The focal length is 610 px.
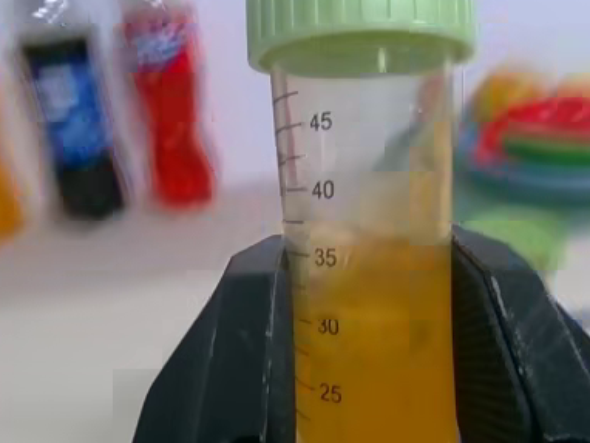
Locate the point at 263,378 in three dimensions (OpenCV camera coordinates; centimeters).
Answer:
(-0.3, 1.7, 6.6)

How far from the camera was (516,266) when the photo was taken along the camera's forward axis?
79 mm

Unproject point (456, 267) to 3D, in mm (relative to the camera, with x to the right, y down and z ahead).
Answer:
(23, 7, 88)

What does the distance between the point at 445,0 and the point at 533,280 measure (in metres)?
0.038

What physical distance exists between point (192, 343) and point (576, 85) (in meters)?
0.567

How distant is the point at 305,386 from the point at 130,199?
0.522m

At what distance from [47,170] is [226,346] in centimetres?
52.5

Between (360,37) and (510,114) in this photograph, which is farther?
(510,114)

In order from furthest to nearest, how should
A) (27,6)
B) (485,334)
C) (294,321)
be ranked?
(27,6), (294,321), (485,334)

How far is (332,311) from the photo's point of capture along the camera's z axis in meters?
0.089

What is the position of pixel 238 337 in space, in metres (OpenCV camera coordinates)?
(-0.006, 0.013, 0.072)

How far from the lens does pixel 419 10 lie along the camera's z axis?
7.8 centimetres

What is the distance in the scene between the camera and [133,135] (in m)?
0.579

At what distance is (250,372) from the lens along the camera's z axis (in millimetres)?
67

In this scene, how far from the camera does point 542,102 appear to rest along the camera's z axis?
0.532 m

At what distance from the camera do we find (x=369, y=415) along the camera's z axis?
0.089 meters

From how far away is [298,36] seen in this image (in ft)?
0.261

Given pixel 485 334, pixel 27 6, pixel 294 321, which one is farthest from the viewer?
pixel 27 6

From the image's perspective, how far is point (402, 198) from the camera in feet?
0.280

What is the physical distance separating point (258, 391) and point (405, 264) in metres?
0.031

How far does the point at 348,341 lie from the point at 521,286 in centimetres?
2.6
